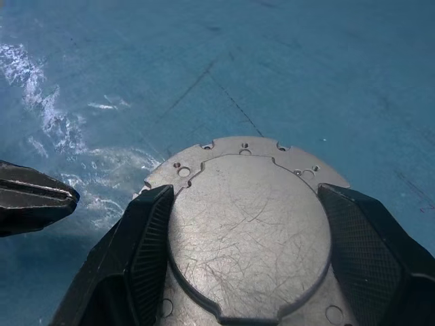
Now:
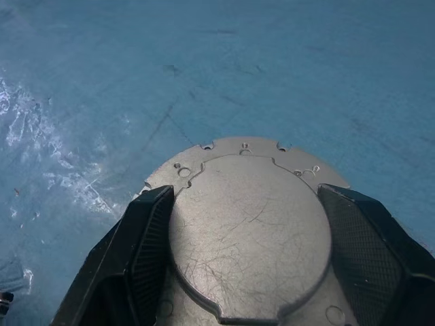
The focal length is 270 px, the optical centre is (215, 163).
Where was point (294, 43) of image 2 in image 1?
[331, 24]
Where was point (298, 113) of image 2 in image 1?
[331, 87]
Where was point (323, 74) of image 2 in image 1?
[357, 57]
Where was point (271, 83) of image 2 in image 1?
[307, 57]
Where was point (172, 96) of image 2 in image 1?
[211, 54]
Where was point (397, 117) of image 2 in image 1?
[421, 104]
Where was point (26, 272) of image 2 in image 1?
hidden
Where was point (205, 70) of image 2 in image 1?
[245, 36]
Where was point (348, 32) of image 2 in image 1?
[383, 22]
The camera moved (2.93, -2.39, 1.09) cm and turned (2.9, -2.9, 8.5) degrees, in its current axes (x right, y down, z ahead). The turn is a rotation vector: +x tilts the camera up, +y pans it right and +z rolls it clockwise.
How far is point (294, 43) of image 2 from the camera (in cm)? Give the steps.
In image 1: (331, 24)
Lens distortion: small
Without the rotation = (331, 24) rotated by (-2.9, 2.9, -8.5) degrees = (323, 22)
Shift in x = 323 − 294 = 29 px
Pixels from centre = 323 − 215 = 108 px
Depth = (focal length × move right − pixels from centre × move ahead) / shift = (270 × 2.93 − 108 × 1.09) / 29 = (791.1 − 117.72) / 29 = 673.38 / 29 = 23.2 cm
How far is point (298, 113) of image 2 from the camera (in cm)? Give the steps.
In image 1: (331, 87)
Lens distortion: small
Without the rotation = (331, 87) rotated by (-2.9, 2.9, -8.5) degrees = (334, 83)
Shift in x = 334 − 298 = 36 px
Pixels from centre = 334 − 215 = 119 px
Depth = (focal length × move right − pixels from centre × move ahead) / shift = (270 × 2.93 − 119 × 1.09) / 36 = (791.1 − 129.71) / 36 = 661.39 / 36 = 18.4 cm
